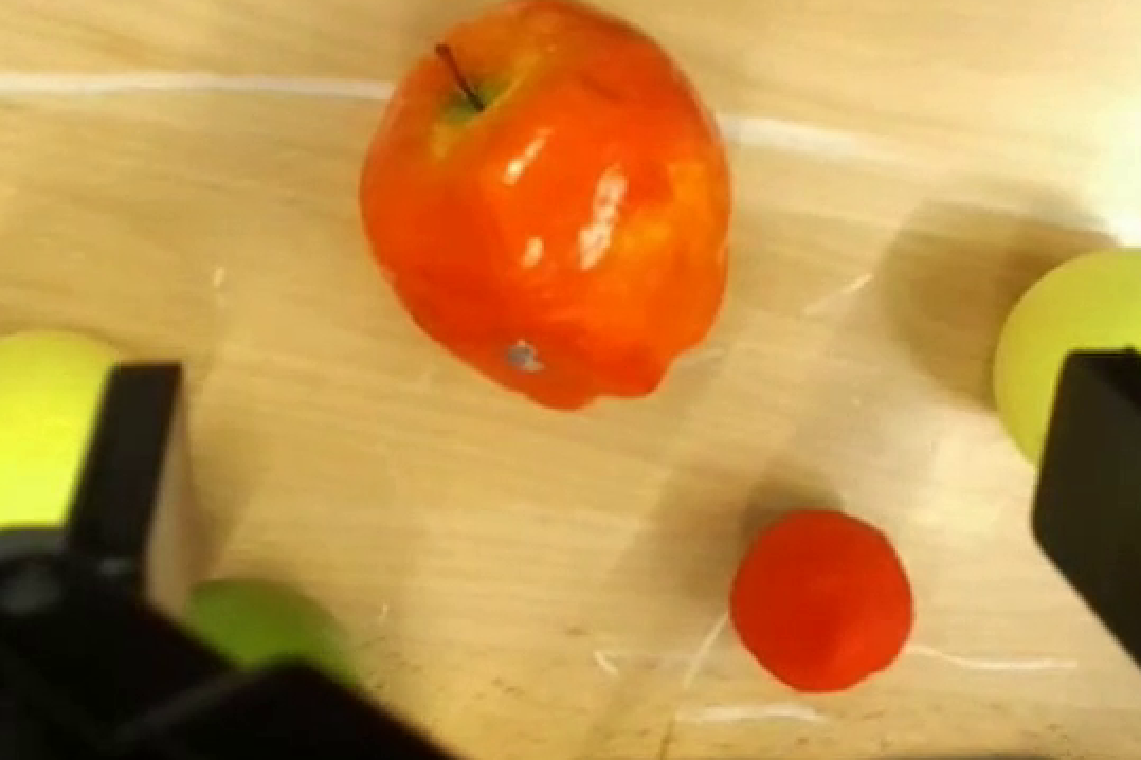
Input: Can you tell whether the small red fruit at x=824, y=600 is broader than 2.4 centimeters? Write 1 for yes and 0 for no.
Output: 1
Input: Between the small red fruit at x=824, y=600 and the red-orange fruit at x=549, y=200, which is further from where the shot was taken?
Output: The small red fruit, I'd say.
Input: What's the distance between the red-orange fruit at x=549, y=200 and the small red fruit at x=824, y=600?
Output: Roughly 14.0 centimeters in a straight line.
